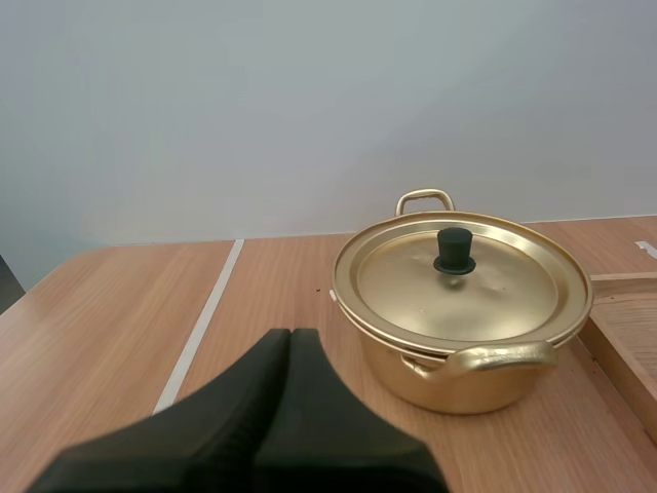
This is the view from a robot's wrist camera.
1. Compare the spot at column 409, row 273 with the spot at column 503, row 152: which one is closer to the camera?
spot at column 409, row 273
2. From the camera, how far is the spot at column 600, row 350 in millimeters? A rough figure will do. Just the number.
284
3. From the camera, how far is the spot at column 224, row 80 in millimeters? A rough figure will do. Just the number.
405
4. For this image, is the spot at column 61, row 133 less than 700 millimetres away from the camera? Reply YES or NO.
YES
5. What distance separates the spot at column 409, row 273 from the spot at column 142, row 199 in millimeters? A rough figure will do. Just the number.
360
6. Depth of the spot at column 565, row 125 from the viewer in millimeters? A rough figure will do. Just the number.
418
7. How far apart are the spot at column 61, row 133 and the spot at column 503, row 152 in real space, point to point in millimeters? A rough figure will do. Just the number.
490
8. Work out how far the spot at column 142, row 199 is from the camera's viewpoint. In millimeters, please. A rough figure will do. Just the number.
482
